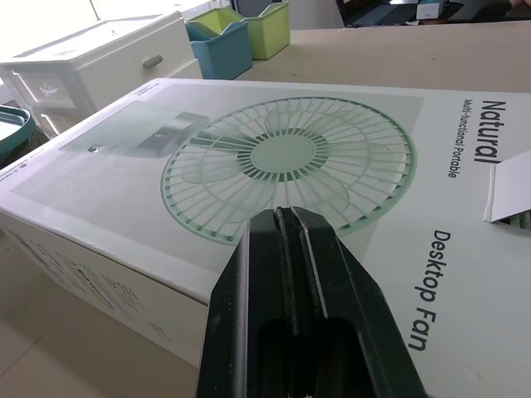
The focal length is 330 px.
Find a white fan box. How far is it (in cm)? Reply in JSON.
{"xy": [58, 79], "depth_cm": 31.8}
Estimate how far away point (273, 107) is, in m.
0.182
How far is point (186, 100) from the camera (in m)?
0.214
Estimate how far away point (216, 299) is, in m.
0.065
